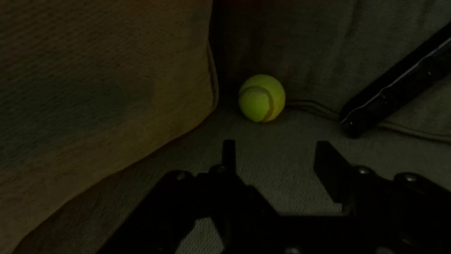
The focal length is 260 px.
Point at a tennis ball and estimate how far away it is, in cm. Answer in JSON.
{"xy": [262, 98], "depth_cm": 32.9}
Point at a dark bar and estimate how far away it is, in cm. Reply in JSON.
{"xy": [394, 84], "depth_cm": 31.4}
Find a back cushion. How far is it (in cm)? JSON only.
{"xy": [116, 88], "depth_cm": 18.5}
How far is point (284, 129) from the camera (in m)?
0.353
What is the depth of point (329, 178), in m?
0.145
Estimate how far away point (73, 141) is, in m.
0.178
